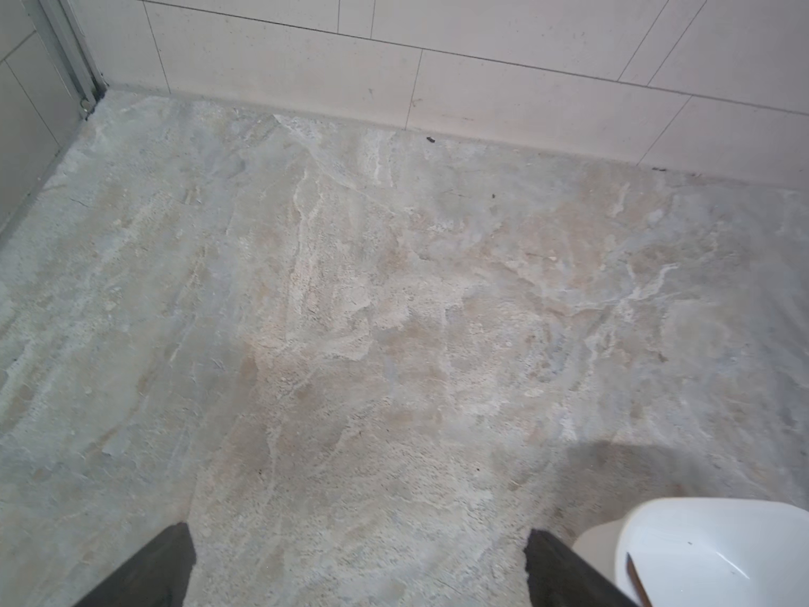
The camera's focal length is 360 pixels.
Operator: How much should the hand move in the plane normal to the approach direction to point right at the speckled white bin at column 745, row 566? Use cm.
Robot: right 25.8 / down 16.2
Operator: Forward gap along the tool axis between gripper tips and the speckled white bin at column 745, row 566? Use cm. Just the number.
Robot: 8.4
